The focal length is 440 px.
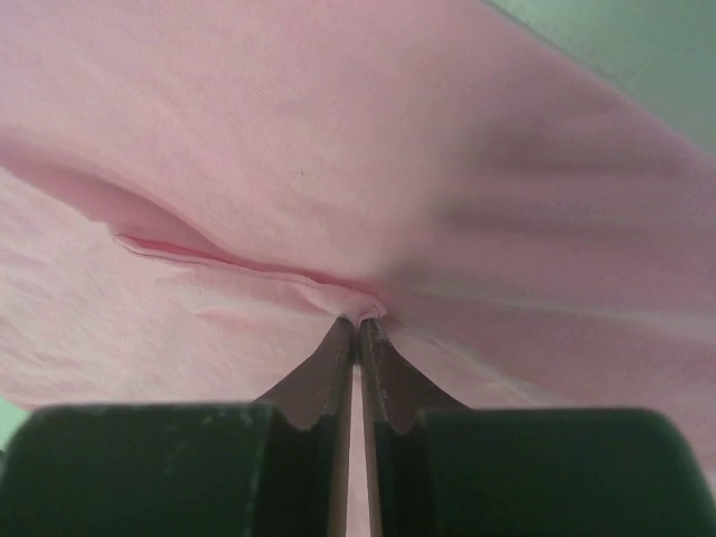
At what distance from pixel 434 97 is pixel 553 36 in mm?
30

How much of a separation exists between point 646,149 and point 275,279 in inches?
4.66

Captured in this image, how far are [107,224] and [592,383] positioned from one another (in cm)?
19.1

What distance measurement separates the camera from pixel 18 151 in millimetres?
179

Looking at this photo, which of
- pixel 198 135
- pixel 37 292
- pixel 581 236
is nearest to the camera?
pixel 581 236

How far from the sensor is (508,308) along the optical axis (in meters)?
0.134

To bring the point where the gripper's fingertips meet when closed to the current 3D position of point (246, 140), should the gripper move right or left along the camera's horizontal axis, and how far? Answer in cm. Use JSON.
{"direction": "left", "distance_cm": 3.4}

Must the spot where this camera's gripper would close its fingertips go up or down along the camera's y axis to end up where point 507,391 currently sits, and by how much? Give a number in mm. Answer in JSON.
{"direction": "down", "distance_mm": 23}

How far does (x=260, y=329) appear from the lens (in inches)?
6.88

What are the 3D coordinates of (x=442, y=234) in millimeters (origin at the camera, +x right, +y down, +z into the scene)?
(26, -12, 130)

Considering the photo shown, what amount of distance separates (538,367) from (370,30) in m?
0.113

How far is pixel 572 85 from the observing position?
0.101 meters

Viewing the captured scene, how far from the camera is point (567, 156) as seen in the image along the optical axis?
0.108 metres

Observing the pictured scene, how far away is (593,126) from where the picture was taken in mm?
103

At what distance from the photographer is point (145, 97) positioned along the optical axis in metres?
0.145

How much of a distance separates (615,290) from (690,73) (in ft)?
0.181

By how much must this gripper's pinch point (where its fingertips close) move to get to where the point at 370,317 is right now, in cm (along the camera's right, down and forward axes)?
(0.6, -0.2, -0.2)

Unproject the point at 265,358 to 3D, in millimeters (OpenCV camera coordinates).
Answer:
(-38, 36, 182)

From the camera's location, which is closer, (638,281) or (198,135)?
(638,281)

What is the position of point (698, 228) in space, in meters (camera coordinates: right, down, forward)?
(0.085, -0.011, 0.105)

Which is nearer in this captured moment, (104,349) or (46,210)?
(46,210)

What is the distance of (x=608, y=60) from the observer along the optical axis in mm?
95

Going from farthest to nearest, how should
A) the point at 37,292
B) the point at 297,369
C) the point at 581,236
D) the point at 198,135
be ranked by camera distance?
1. the point at 37,292
2. the point at 198,135
3. the point at 581,236
4. the point at 297,369

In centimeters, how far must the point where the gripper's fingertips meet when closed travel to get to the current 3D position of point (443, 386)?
4.2

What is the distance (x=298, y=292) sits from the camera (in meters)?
0.158

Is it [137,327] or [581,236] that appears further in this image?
[137,327]

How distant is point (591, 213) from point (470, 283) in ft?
0.129
